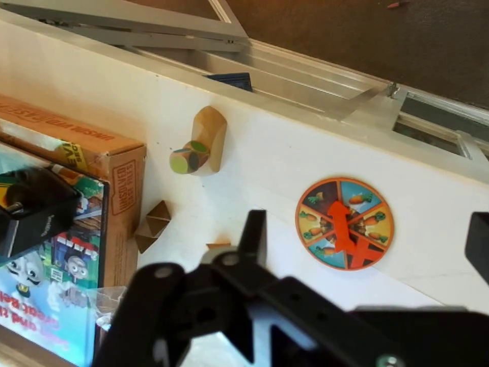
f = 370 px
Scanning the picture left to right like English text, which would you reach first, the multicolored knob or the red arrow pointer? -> The multicolored knob
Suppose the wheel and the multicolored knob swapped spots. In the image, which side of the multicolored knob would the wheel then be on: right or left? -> Left
